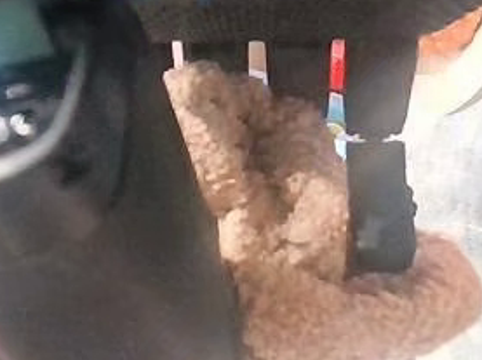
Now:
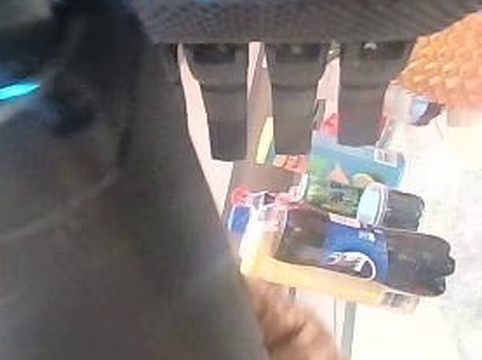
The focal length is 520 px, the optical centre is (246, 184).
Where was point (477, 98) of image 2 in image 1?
[444, 45]
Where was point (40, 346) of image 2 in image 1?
on the gripper
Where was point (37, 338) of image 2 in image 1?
on the gripper
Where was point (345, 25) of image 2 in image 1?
on the gripper
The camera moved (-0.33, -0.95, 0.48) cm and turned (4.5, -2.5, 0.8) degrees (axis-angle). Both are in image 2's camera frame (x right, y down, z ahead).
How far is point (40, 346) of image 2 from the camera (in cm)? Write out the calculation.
Same point in image 1: it moves with the camera, so can't triangulate
Depth ~ 6.7 cm
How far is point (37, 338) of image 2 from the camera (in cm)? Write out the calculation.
Same point in image 1: it moves with the camera, so can't triangulate
Depth ~ 6.6 cm
